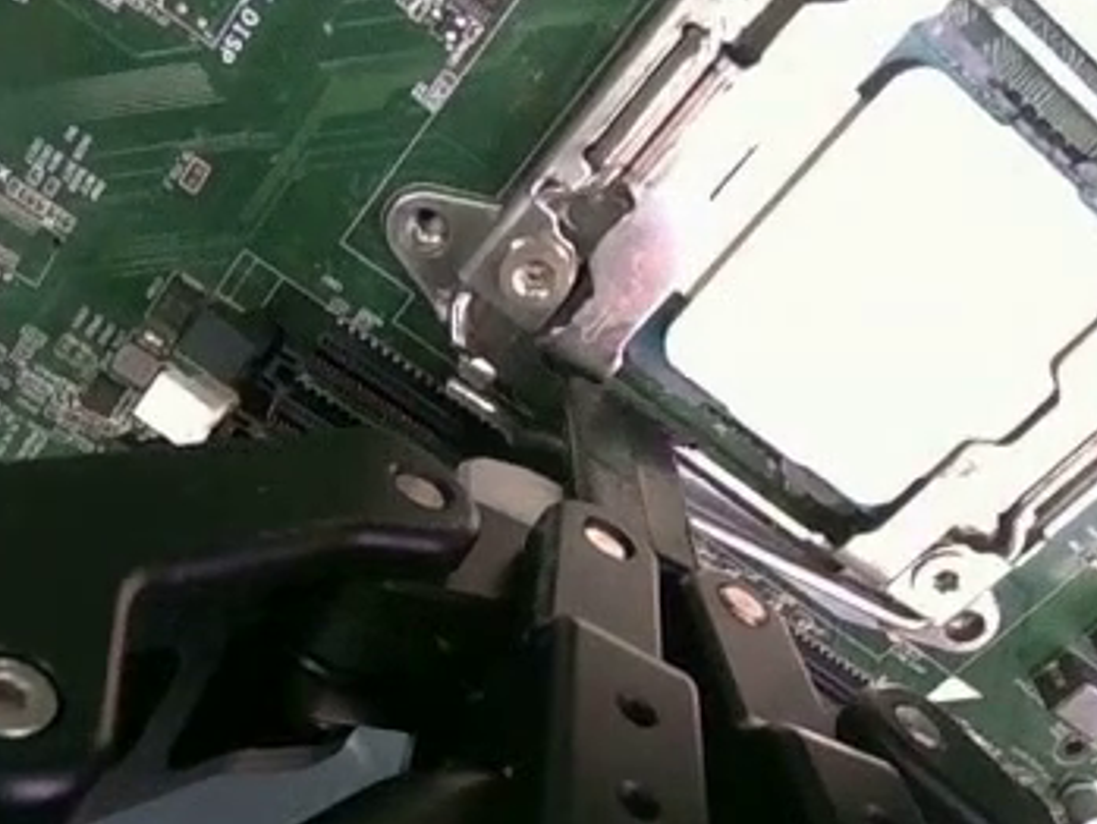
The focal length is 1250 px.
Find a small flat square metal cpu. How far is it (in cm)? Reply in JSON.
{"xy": [916, 281], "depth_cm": 14.4}
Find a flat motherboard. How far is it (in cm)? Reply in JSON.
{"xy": [224, 89], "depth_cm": 14.2}
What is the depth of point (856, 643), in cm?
18.2
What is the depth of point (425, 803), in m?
0.084
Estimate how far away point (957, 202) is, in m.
0.139
